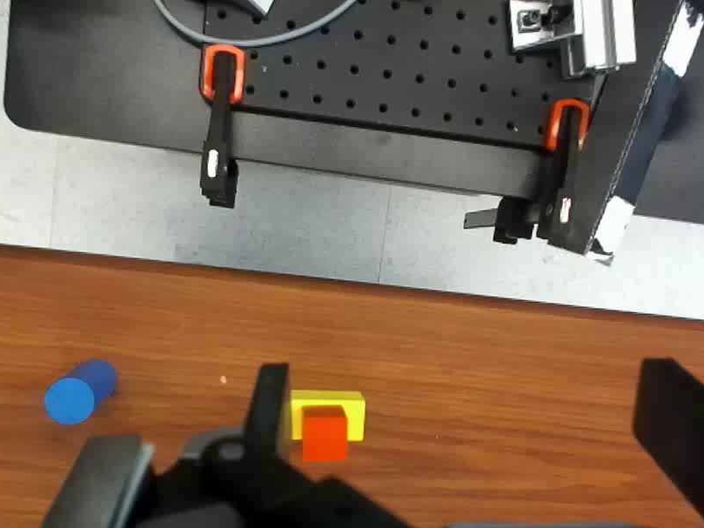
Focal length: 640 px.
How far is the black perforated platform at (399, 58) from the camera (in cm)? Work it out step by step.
Actual span ≈ 24.1 cm
Endpoints: (283, 44), (589, 83)
Apparent span = √((589 - 283)² + (83 - 44)²) = 308 px
Distance = focal length × actual span / apparent span = 640 × 24.1 / 308 = 50.1 cm
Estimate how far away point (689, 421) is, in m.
0.137
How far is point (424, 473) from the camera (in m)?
0.498
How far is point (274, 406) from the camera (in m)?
0.131
